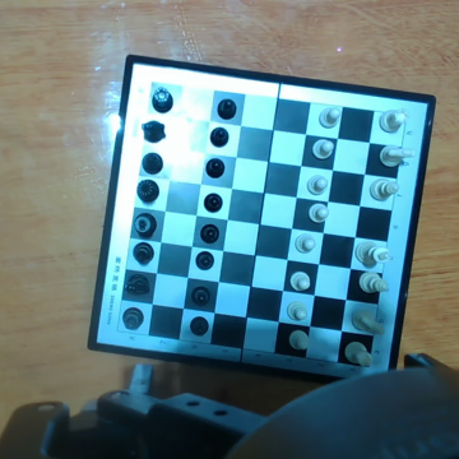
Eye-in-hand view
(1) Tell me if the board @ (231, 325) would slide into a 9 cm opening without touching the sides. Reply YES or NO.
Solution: NO
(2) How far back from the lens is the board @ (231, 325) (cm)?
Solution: 41.1
